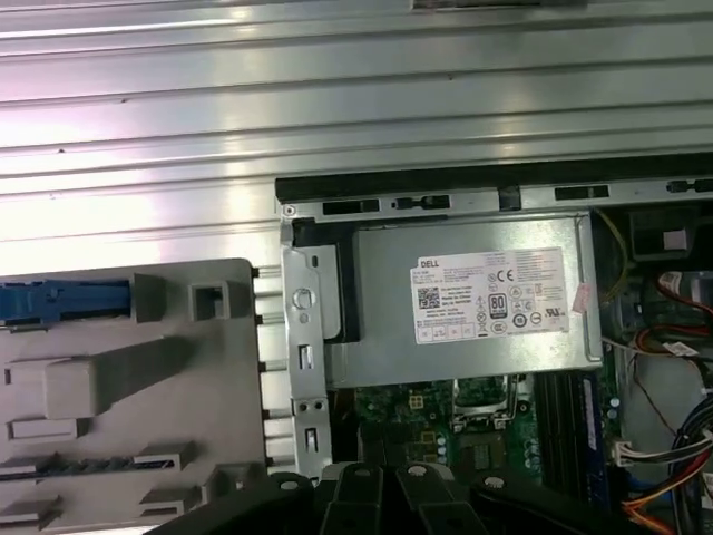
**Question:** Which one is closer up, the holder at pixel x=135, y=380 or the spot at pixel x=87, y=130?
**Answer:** holder at pixel x=135, y=380

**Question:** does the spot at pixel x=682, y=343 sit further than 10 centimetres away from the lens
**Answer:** Yes

